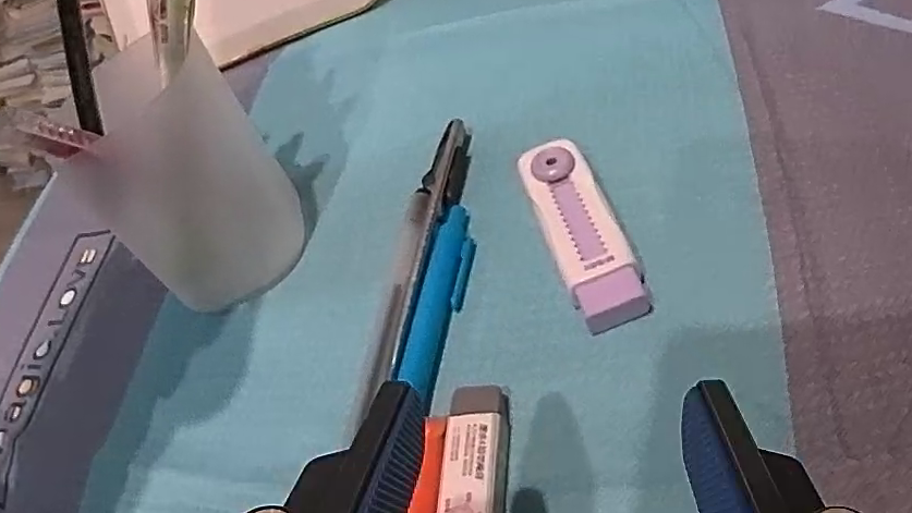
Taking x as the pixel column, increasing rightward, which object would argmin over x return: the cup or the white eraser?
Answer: the cup
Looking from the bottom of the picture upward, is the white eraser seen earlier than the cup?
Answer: yes
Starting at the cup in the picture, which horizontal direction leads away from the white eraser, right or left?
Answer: left
